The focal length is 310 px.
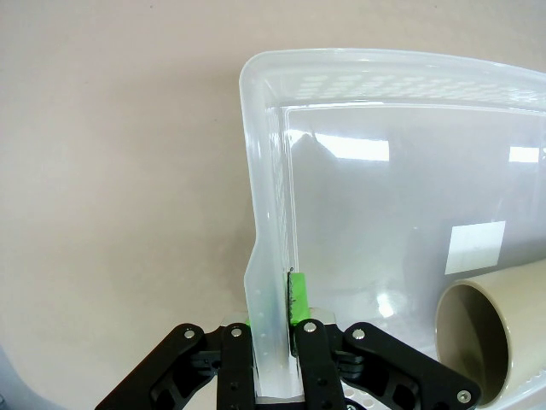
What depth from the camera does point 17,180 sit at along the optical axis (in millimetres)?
204

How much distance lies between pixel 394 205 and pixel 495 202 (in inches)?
3.35

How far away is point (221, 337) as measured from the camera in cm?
10.1

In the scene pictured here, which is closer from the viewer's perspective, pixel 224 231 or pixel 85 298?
pixel 224 231

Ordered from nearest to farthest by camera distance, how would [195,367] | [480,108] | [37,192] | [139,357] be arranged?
[195,367] < [480,108] < [37,192] < [139,357]

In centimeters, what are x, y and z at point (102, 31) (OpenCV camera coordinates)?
(-11.6, -12.2, 16.4)

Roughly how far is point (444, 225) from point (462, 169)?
0.04 metres

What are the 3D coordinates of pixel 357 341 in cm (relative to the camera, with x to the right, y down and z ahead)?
(2.9, 4.5, 9.6)

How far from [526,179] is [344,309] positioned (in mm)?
171

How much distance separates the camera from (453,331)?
19.6cm

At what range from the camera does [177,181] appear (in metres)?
0.19

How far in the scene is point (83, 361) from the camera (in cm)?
26.5

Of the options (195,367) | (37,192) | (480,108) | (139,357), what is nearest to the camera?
(195,367)

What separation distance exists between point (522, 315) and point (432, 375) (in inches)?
4.09

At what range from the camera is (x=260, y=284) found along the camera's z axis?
4.30 inches

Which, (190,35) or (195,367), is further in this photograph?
(190,35)

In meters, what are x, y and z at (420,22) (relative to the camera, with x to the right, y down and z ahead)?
(0.090, -0.114, 0.150)

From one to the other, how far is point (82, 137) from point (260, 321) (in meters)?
0.18

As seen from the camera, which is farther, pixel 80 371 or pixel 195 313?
pixel 80 371

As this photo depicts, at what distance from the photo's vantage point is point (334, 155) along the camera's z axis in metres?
0.17

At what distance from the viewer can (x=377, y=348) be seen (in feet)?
0.30

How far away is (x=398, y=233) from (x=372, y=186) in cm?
3.7

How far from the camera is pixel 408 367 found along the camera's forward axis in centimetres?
8.0
